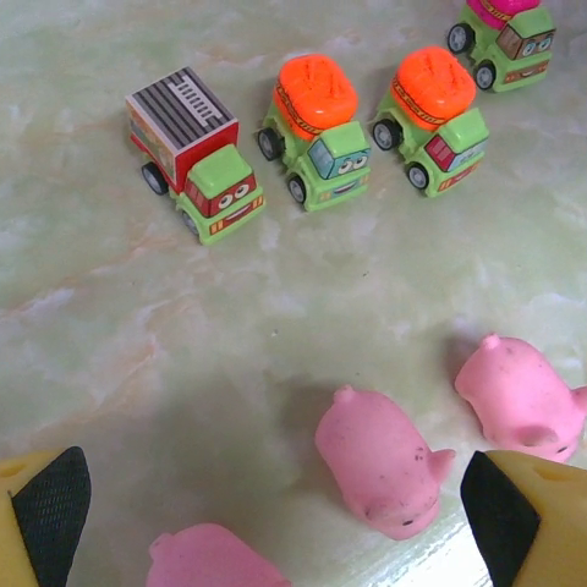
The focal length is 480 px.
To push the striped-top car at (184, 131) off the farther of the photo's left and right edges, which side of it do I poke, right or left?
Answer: left
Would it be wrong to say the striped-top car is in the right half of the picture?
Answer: yes
